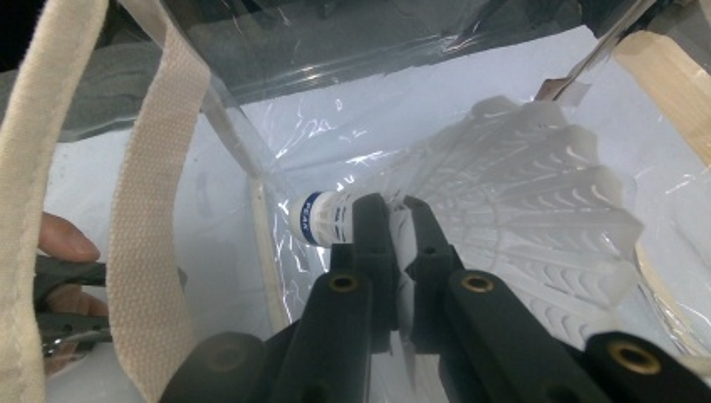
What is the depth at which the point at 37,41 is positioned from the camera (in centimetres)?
7.5

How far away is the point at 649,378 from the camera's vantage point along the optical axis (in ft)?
0.164

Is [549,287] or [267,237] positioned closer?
[549,287]

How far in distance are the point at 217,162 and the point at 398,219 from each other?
0.222 m

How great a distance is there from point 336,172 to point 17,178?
21.8cm

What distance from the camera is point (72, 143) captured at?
11.85 inches

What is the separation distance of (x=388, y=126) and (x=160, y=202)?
211 millimetres

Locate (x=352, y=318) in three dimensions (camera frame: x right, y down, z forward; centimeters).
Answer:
(0.0, 2.0, 6.2)

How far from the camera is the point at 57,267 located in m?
0.144

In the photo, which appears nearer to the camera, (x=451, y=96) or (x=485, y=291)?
(x=485, y=291)

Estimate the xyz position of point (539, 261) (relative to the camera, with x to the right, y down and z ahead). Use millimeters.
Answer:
(73, 24, 144)

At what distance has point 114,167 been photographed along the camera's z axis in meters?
0.288

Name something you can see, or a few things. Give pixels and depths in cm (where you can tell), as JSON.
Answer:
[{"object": "cream webbing strap", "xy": [151, 219], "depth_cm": 12.0}, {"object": "white shuttlecock", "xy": [535, 202]}]

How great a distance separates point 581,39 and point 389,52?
18.4cm

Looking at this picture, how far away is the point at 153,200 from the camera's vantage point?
0.121 m

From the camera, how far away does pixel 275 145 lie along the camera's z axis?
0.298 meters

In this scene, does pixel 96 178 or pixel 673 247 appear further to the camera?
pixel 96 178

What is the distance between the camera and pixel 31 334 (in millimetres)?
71
